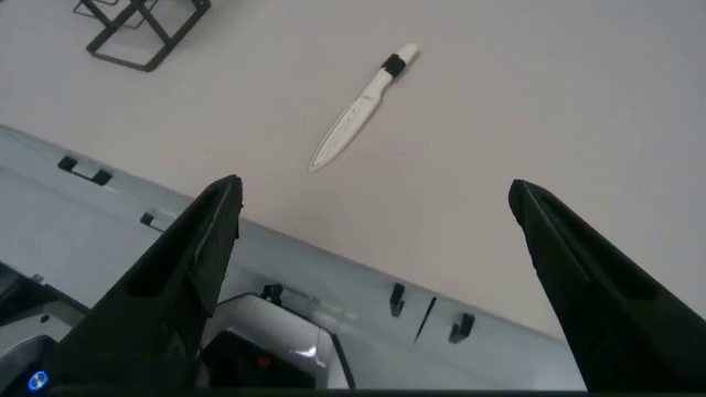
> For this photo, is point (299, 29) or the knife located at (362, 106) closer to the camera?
knife located at (362, 106)
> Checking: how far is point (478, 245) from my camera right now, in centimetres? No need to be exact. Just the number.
33
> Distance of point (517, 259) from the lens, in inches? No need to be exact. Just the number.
13
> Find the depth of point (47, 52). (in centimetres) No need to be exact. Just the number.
56
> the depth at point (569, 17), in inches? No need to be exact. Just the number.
17
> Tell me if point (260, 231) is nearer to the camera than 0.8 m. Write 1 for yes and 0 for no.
1
